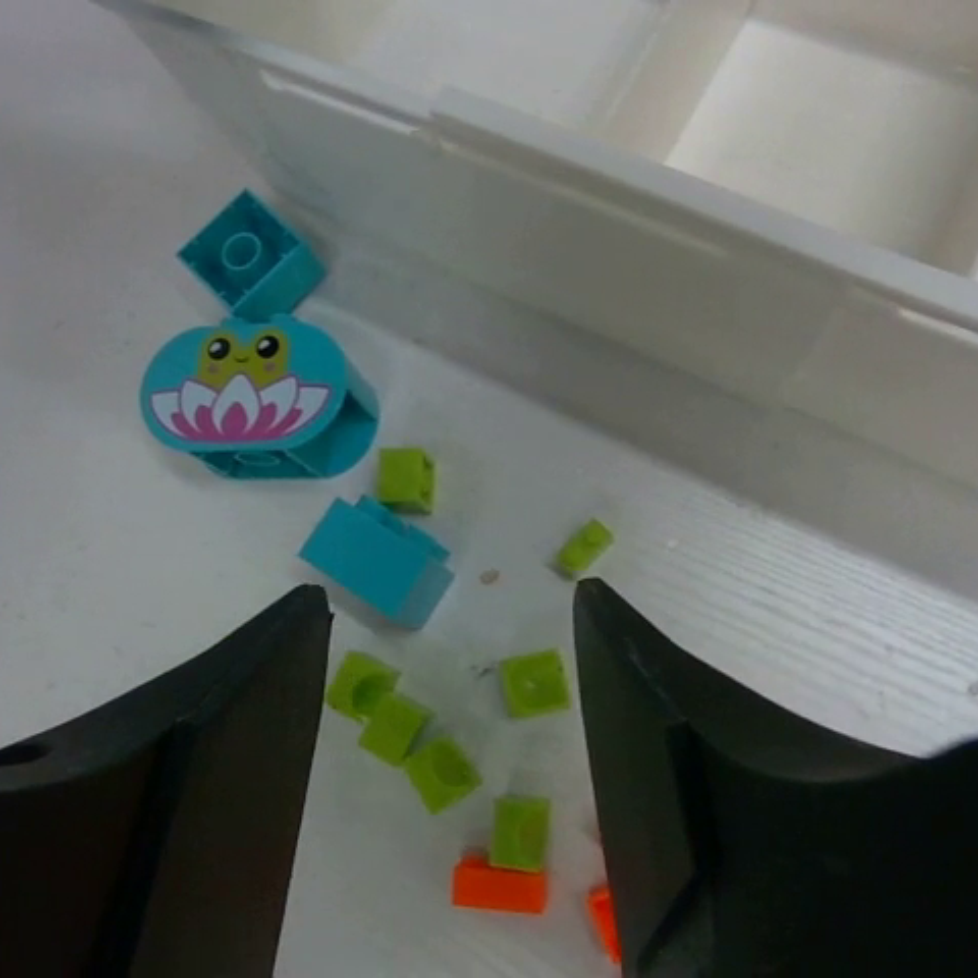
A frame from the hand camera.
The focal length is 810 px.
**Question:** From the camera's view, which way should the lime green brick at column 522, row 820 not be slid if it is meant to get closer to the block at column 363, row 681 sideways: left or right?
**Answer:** Right

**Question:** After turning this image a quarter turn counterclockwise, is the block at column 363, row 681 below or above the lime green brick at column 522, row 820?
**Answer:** Below

